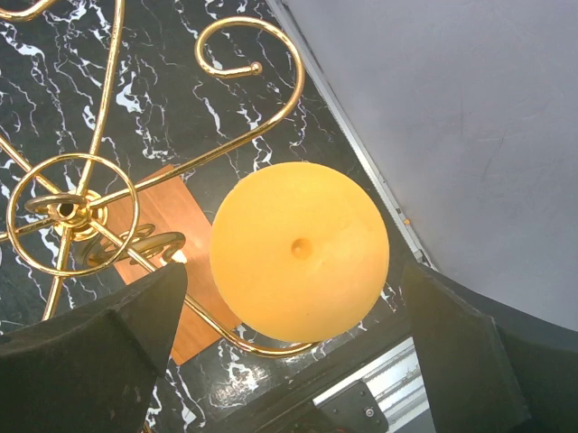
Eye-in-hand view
Input: How far back from the lens is the surface at x=46, y=97?
A. 50.3 centimeters
B. 35.1 centimeters
C. 24.5 centimeters
D. 72.2 centimeters
Output: A. 50.3 centimeters
Input: Between the surface at x=499, y=240 and the surface at x=394, y=194, how far is it?
A. 36.2 centimeters
B. 71.9 centimeters
C. 18.3 centimeters
Output: C. 18.3 centimeters
Input: I want to know how far the surface at x=499, y=240 is from the camera.
A. 38.9 centimeters
B. 122.9 centimeters
C. 69.1 centimeters
Output: A. 38.9 centimeters
Input: What is the distance between the camera and the surface at x=480, y=246?
A. 22.3 centimeters
B. 43.0 centimeters
Output: B. 43.0 centimeters
Input: Give me the range from the camera to the surface at x=394, y=194.
A. 8.2 centimeters
B. 55.0 centimeters
C. 15.5 centimeters
D. 29.2 centimeters
Output: B. 55.0 centimeters
Input: what depth is the surface at x=195, y=338 at
A. 45.8 centimeters
B. 30.7 centimeters
Output: A. 45.8 centimeters
